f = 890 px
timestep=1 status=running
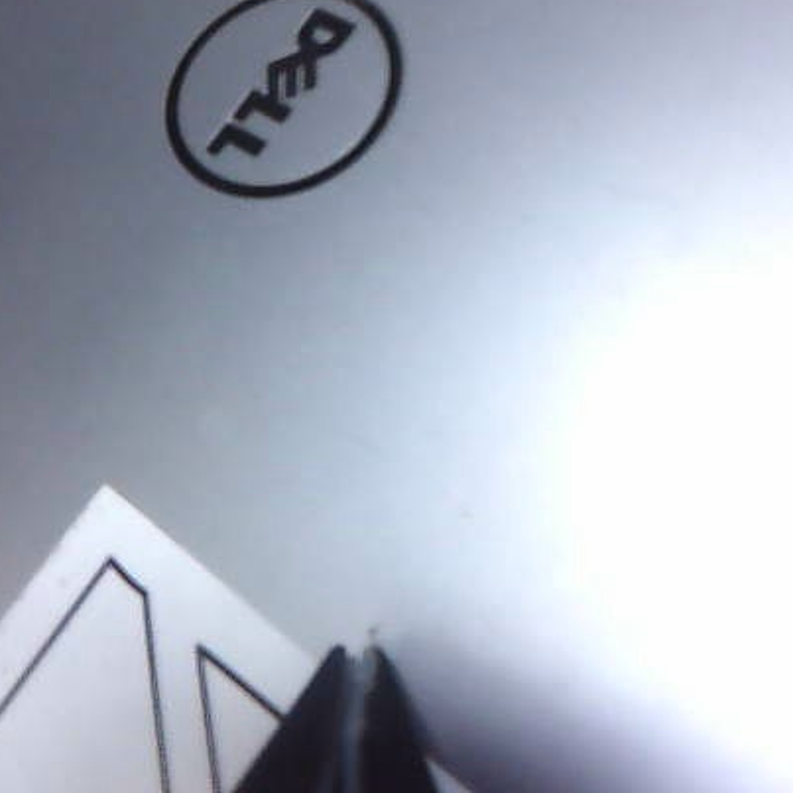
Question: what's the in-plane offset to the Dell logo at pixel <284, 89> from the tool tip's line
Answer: Depth aside, aligning with the Dell logo at pixel <284, 89> needs a move of 19 mm left and 40 mm up.

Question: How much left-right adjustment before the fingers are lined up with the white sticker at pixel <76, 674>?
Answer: The left/right displacement of the white sticker at pixel <76, 674> relative to the tool tip is 41 mm left.

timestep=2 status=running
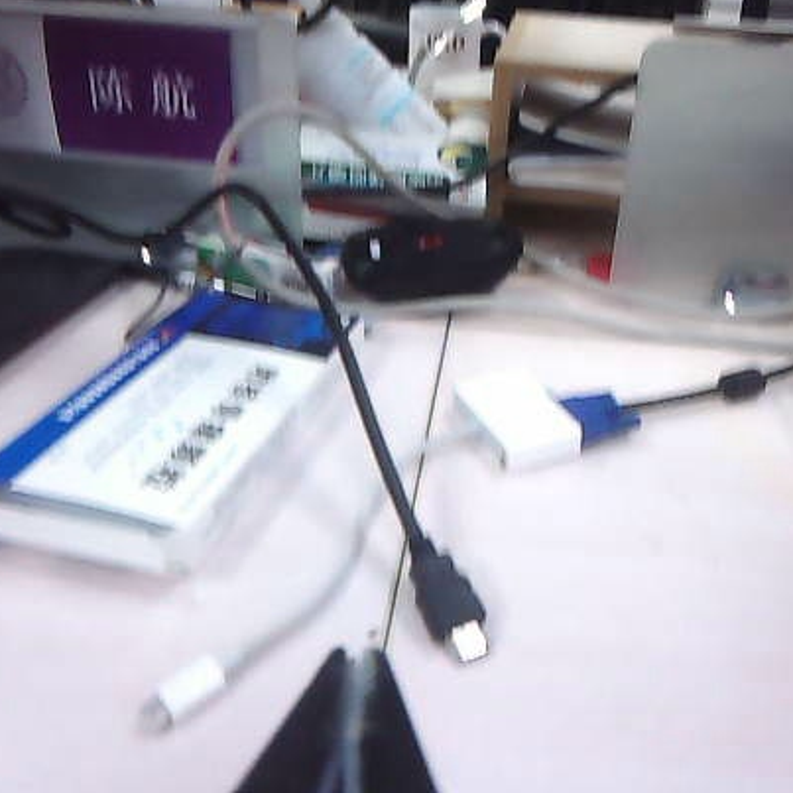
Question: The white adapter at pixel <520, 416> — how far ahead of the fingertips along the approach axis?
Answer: In the pointing direction, the distance still to close between the jaws and the white adapter at pixel <520, 416> is 283 mm.

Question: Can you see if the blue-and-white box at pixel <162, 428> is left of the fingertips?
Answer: Yes.

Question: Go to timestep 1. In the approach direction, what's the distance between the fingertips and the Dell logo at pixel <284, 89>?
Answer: The forward offset of the Dell logo at pixel <284, 89> from the gripper's fingertips along the gripper's pointing direction is 88 mm.

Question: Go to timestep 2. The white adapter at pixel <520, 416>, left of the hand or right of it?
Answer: For alignment with the white adapter at pixel <520, 416>, the direction of travel is right.

